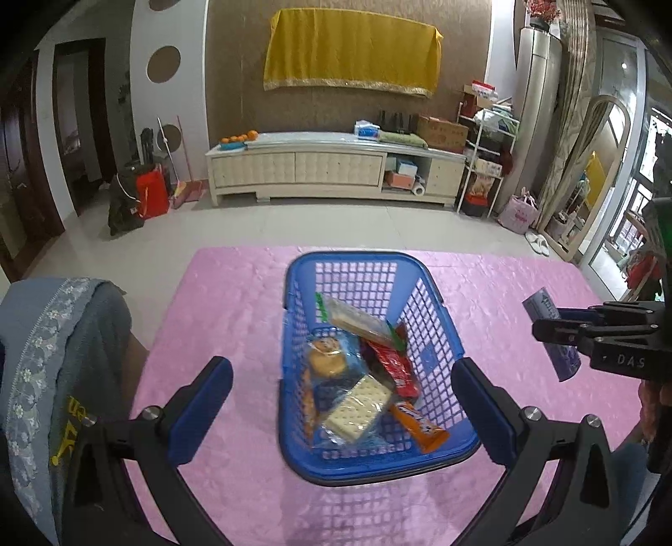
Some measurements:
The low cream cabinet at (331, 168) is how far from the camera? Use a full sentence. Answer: The estimated depth of the low cream cabinet at (331, 168) from the camera is 142.4 cm.
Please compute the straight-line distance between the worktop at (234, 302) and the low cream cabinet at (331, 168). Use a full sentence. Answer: The actual distance between the worktop at (234, 302) and the low cream cabinet at (331, 168) is close to 124.7 cm.
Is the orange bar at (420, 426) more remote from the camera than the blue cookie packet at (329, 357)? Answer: no
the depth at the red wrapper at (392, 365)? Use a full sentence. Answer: The distance between the lens and the red wrapper at (392, 365) is 30.8 cm.
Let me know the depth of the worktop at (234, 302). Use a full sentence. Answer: The range from the camera to the worktop at (234, 302) is 40.3 cm.
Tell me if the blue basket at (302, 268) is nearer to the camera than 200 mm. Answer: no
